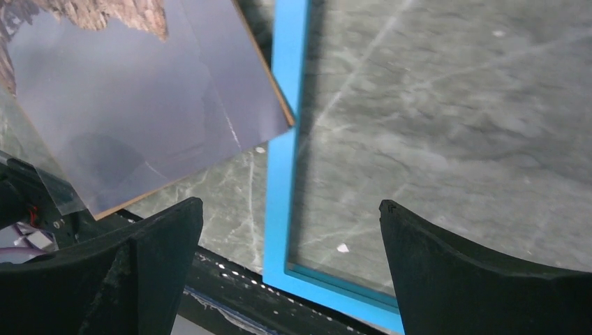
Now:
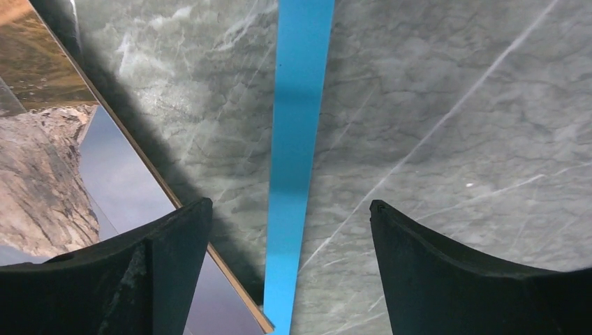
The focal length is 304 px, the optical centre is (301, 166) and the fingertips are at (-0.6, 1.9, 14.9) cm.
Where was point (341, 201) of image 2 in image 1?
[350, 44]
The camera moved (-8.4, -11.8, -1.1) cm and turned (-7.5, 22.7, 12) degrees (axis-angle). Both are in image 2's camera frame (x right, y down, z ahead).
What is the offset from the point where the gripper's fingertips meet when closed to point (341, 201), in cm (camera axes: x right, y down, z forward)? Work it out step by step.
Same point in image 1: (350, 44)
Lens distortion: small
Without the rotation = (350, 44) rotated by (7.5, -22.7, -12) degrees = (193, -5)
Disparity in y = -5 - 201 = -206 px
Pixels from centre = -5 - 166 = -171 px
Depth = (focal length × move down - pixels from centre × move ahead) / disparity = (304 × (-11.8) - (-171) × (-1.1)) / (-206) = (-3587.2 - 188.1) / (-206) = -3775.3 / (-206) = 18.3 cm
Right of the camera = (x - centre x) × depth / focal length = (341 - 301) × 18.3 / 304 = 2.4 cm
Down from the camera = (y - centre y) × depth / focal length = (201 - 166) × 18.3 / 304 = 2.1 cm
From the fingertips = (right, down, depth) - fingertips = (2.4, 2.1, 18.3) - (-0.6, 1.9, 14.9) = (3.0, 0.2, 3.4) cm
Between the fingers? no
